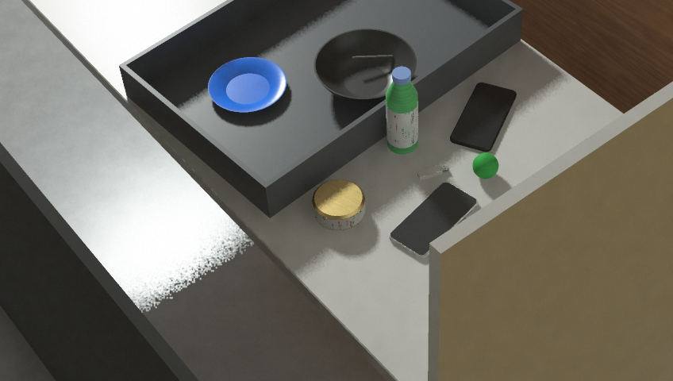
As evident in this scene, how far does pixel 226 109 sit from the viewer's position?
6.885 ft

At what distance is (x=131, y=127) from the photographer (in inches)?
132.00

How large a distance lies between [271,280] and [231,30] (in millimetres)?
901

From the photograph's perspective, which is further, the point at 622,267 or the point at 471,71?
the point at 471,71

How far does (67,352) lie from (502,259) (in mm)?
1191

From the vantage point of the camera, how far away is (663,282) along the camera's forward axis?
6.245ft

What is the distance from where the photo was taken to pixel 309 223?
1943 mm

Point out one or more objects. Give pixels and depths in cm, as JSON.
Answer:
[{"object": "phone", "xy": [483, 117], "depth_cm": 206.8}, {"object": "ball", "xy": [485, 165], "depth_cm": 195.5}]

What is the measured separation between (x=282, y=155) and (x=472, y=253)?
2.215 ft

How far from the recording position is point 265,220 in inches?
76.86

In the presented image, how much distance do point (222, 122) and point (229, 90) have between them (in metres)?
0.075

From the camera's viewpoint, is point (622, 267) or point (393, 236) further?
point (393, 236)

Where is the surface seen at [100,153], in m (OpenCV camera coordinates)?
(-0.645, -0.101, 3.293)

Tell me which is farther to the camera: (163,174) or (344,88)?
(163,174)

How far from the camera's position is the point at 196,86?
2.162 m

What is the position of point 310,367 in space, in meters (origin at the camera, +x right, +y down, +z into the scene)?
(-0.060, 0.411, 2.807)

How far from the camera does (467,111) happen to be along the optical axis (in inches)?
81.83

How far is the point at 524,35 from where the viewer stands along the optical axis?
95.41 inches
